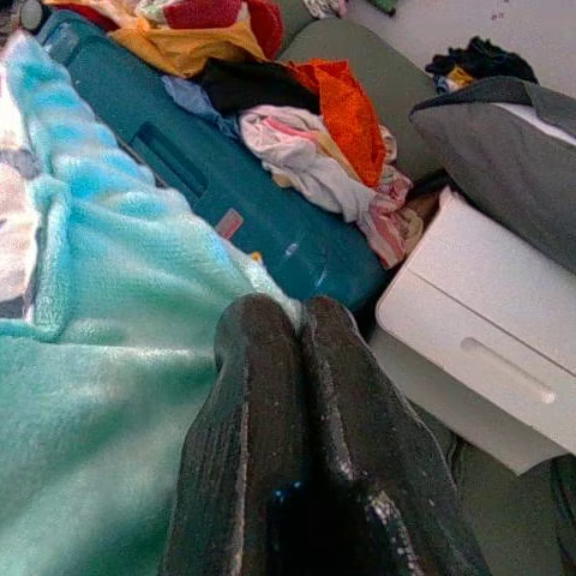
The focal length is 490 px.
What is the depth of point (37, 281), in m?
0.106
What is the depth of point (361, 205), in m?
0.743
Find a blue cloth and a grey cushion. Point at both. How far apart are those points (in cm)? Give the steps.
Blue cloth: at (189, 95), depth ≈ 69.9 cm
Grey cushion: at (565, 197), depth ≈ 54.0 cm
Difference in the image plane ≈ 47.6 cm
Depth difference = 69.9 - 54.0 = 15.9 cm
Straight-line distance = √(difference in the image plane² + depth difference²) = √(47.6² + 15.9²) = 50.2 cm
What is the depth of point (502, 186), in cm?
60.3
